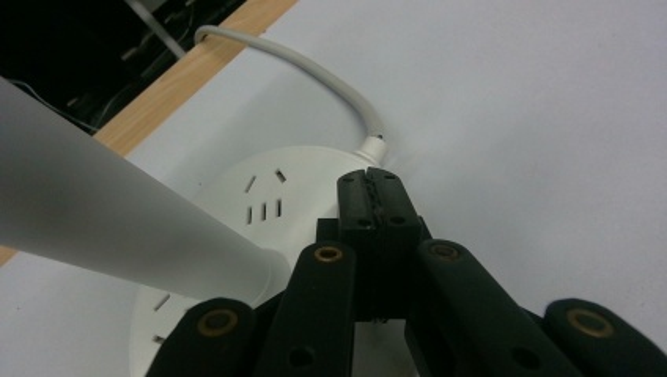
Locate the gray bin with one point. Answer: not in the image
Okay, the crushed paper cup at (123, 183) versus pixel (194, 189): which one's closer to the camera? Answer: not visible
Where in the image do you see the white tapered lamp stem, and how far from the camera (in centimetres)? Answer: (101, 219), 6.1 cm
